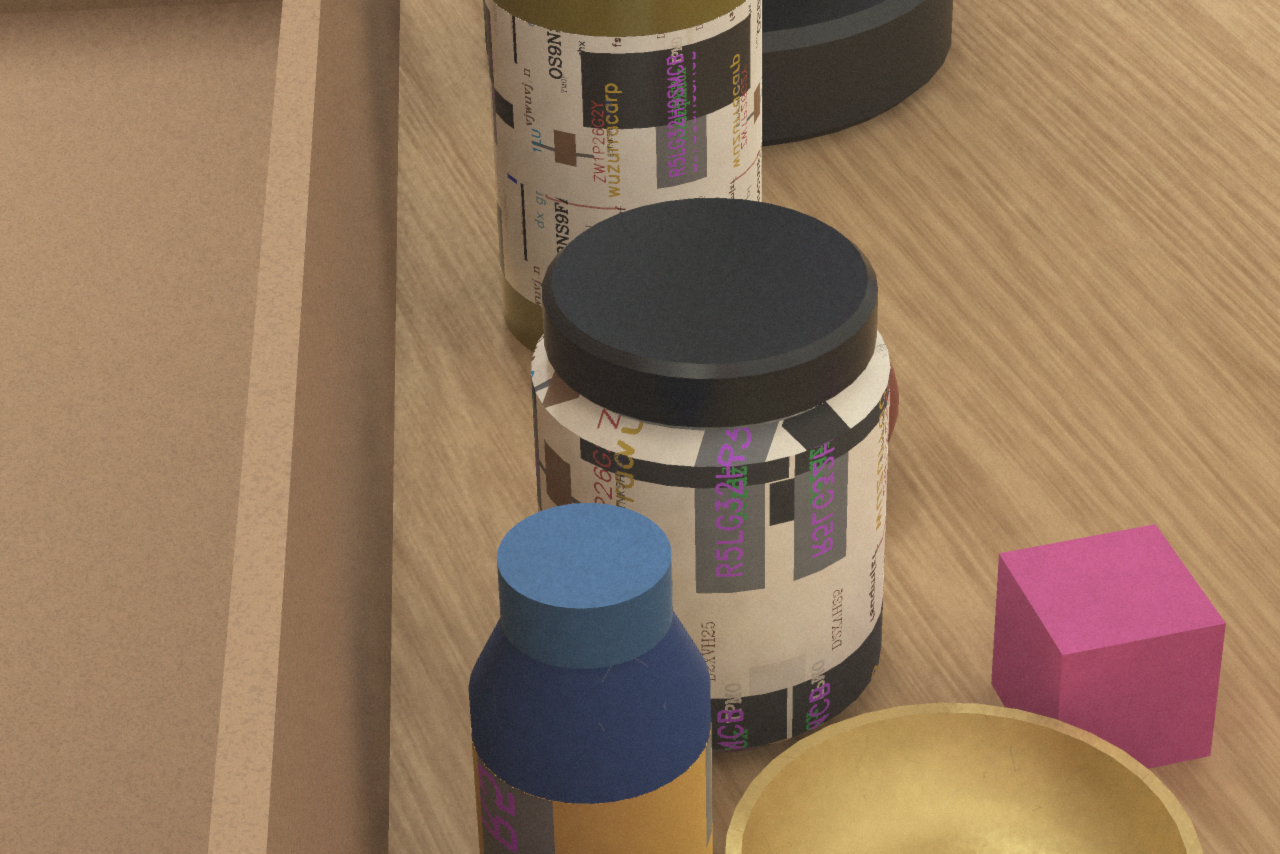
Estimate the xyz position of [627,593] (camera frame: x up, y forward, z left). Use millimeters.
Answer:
(-28, 492, 2)

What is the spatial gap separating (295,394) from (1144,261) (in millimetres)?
393

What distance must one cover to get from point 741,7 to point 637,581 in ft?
0.721

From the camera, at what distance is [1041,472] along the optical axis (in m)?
0.678

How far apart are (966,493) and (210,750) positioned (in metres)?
0.186

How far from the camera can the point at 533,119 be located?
68.4 cm

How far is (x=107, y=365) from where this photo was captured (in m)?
0.719

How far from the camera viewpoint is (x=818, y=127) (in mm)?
805

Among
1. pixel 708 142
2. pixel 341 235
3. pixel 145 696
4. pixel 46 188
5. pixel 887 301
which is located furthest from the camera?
pixel 46 188

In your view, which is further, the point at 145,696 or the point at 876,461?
the point at 145,696

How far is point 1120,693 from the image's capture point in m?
0.578

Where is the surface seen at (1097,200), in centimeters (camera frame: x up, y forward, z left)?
(6.0, 78.0, -12.2)

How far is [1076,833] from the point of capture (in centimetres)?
56.5

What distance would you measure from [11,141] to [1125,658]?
38.2 cm

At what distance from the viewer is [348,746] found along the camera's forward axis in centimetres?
47.6

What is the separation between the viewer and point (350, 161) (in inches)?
22.51

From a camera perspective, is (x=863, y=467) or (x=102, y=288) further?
(x=102, y=288)
